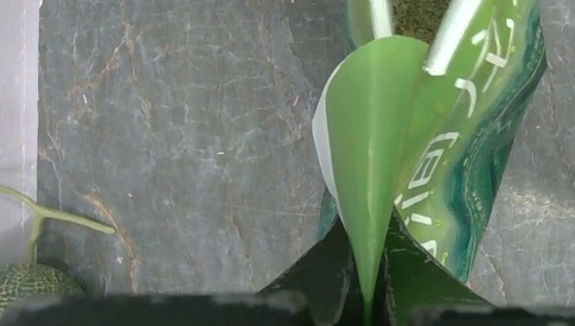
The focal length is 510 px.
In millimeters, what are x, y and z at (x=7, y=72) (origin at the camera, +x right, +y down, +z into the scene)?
(-251, -84, 511)

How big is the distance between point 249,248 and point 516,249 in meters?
0.223

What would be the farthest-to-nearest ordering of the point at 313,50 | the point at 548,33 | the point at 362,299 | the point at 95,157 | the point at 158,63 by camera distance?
the point at 95,157 → the point at 158,63 → the point at 313,50 → the point at 548,33 → the point at 362,299

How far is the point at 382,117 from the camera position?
0.353 ft

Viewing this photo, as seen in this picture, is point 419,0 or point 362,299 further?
point 419,0

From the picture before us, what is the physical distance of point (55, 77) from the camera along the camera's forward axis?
1.687 feet

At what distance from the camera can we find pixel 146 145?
0.485m

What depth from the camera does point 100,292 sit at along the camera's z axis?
0.537 metres

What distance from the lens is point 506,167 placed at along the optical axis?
35.5 centimetres

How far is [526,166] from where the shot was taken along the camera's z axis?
35.0cm

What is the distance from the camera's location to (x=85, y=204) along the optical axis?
52.6 centimetres

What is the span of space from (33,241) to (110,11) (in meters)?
0.233

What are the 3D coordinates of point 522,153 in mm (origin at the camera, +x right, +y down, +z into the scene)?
(170, -6, 350)

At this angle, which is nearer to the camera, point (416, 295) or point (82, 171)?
point (416, 295)

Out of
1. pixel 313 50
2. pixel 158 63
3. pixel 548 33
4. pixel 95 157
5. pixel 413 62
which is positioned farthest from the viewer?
pixel 95 157

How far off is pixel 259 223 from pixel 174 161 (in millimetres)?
94

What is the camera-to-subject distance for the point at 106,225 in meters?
0.518

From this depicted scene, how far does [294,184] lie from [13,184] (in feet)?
0.947

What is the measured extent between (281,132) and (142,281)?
0.206 m

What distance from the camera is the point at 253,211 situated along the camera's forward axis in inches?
17.77

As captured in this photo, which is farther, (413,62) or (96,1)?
(96,1)

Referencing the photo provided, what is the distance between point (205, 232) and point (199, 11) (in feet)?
0.629

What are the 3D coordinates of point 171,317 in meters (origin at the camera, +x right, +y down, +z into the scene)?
(-0.007, 0.010, 0.035)
